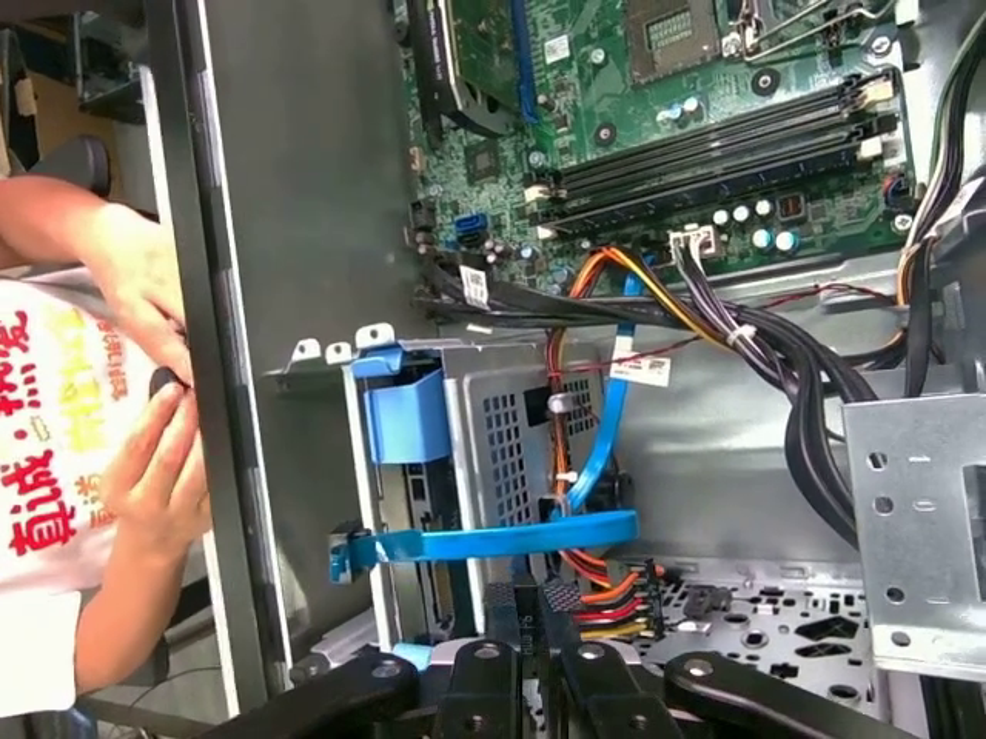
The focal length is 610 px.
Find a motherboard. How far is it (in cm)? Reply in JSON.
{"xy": [734, 130], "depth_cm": 26.9}
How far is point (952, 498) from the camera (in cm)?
12.6
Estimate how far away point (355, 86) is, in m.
0.325
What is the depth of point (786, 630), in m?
0.243
